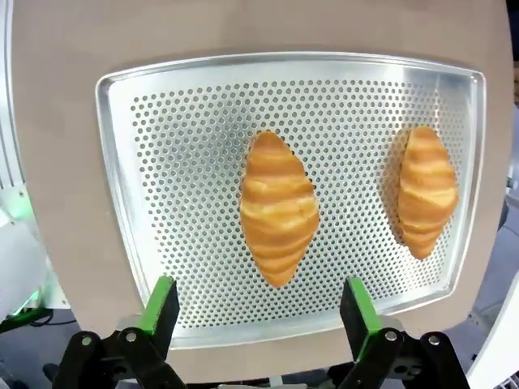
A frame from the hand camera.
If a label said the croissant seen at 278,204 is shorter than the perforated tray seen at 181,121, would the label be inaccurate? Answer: no
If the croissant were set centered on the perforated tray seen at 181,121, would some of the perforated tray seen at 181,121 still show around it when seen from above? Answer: yes
